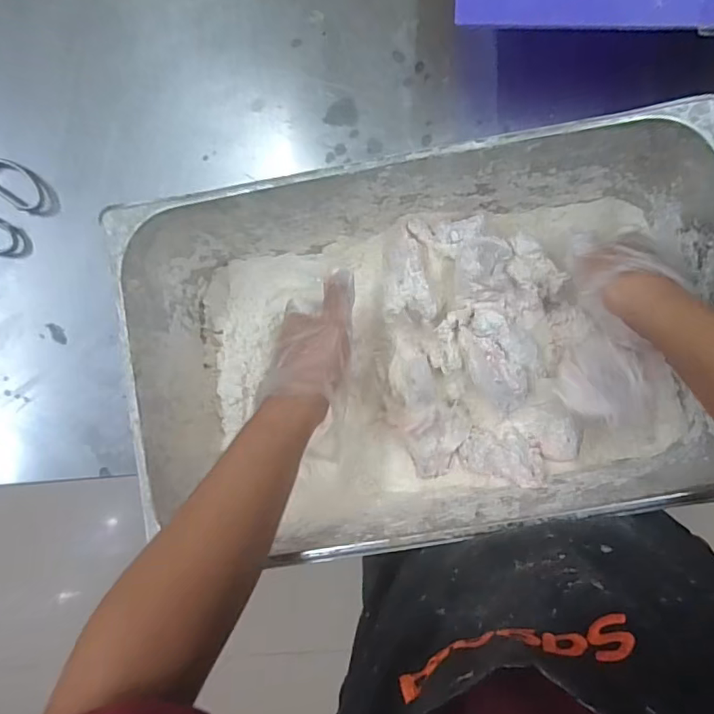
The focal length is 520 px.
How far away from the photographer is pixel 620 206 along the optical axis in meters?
0.531

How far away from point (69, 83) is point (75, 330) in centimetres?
28.0

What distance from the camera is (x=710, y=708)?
178 mm

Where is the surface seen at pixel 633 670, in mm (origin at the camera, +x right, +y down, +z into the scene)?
(122, 138, 204)

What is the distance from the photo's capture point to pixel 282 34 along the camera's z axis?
63.3 cm

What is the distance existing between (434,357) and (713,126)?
29.9 cm

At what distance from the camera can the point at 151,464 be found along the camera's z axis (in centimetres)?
46.7

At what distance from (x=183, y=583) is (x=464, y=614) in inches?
7.08

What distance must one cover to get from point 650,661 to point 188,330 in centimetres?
48.6

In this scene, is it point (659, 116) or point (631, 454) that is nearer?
point (659, 116)

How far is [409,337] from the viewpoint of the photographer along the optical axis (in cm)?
51.3

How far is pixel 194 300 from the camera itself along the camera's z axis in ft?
1.885

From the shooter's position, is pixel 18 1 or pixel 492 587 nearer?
pixel 492 587

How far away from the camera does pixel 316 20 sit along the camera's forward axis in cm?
62.3

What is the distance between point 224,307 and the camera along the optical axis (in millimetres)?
587

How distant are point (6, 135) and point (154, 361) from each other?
1.191 ft

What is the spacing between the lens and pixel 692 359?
1.143 feet

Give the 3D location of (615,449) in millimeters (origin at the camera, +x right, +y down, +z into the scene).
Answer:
(274, 99, 505)

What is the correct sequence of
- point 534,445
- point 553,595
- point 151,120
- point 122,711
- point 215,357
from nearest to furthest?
point 553,595 < point 122,711 < point 534,445 < point 215,357 < point 151,120

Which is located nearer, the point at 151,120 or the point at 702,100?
the point at 702,100

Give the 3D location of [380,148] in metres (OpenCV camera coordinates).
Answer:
(0.032, -0.232, 0.597)

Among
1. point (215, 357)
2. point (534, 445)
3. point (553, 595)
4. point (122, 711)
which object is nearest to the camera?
point (553, 595)

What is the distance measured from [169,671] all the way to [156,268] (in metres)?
0.335
